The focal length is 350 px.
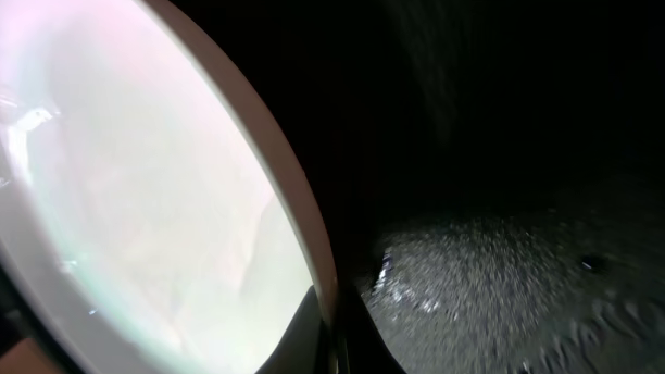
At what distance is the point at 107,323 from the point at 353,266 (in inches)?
4.53

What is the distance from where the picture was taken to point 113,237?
0.14 m

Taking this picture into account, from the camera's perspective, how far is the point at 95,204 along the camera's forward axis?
136mm

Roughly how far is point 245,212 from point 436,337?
2.96 inches

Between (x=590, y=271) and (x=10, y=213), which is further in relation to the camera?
(x=10, y=213)

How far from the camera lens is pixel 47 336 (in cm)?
15.7

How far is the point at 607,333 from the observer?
0.10 m

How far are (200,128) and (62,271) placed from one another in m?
0.11

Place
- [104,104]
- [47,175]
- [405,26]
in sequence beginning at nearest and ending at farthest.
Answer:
1. [405,26]
2. [104,104]
3. [47,175]

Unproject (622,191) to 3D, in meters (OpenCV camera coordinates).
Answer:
(0.068, 0.001, 0.083)

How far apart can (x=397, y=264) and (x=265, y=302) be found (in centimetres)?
4.6

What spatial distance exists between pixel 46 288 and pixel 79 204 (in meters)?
0.05

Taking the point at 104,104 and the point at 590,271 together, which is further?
the point at 104,104

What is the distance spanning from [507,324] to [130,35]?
14.0cm

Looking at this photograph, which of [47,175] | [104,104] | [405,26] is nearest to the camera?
[405,26]

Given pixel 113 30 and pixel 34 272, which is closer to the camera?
pixel 113 30

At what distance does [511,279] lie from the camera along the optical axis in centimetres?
10.1

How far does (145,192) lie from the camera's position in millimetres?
124

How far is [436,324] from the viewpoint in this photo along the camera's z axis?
0.12 m

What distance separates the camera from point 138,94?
10.9 centimetres

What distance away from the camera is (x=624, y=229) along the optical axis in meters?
0.09

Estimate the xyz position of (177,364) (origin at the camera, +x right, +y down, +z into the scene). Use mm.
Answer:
(-63, 73, 143)

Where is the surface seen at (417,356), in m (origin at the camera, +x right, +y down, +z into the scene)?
(0.030, 0.059, 0.123)
